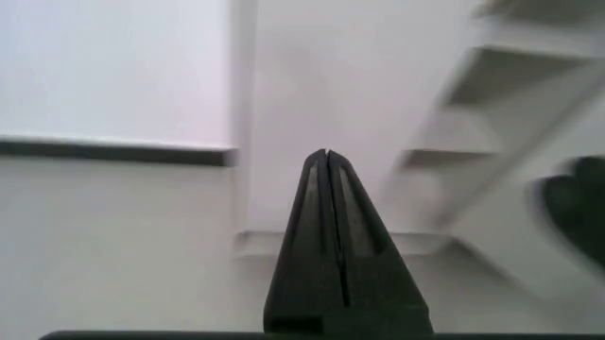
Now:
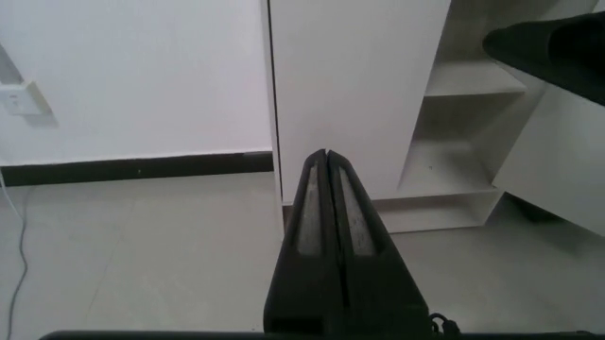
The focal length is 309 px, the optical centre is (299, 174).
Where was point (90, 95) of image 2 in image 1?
[14, 124]
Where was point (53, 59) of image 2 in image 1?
out of view
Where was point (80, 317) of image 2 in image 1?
out of view
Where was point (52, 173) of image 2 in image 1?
out of view
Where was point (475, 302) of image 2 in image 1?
out of view
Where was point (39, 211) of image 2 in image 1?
out of view
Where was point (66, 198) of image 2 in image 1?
out of view
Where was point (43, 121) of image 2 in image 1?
out of view
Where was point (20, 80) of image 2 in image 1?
out of view
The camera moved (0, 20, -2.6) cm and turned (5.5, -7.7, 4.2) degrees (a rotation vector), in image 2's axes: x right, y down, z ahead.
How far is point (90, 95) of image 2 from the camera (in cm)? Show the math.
Same point in image 1: (14, 124)
Lens distortion: small
With the camera's turn undone = (14, 124) rotated by (-5.5, 7.7, -4.2) degrees = (83, 175)
Disparity in y = 175 − 95 = 80 px
Pixels from centre = 175 − 174 = 1 px
Depth = (focal length × move down − pixels from centre × move ahead) ÷ disparity = (309 × 20 − 1 × (-2.6)) ÷ 80 = (6180 − (-2.6)) ÷ 80 = 6182.6 ÷ 80 = 77.3 cm
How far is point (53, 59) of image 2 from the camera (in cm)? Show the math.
Same point in image 1: out of view, so can't triangulate
Depth ≈ 71.4 cm
